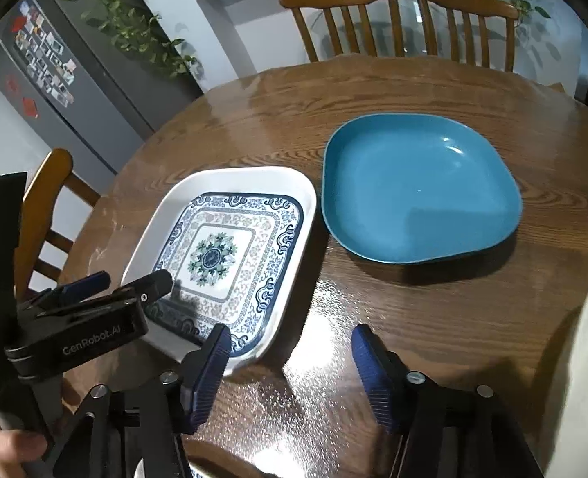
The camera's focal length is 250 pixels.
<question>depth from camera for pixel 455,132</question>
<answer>15.4 cm or so.</answer>
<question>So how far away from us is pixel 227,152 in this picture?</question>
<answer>Close to 25.0 cm.</answer>
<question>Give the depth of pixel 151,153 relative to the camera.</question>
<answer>About 33.6 cm.</answer>
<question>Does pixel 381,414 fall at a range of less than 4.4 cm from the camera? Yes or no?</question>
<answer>No</answer>
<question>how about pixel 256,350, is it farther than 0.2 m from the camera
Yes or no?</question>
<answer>No</answer>
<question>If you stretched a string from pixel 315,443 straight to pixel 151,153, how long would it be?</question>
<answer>About 41.2 cm, straight-line.</answer>
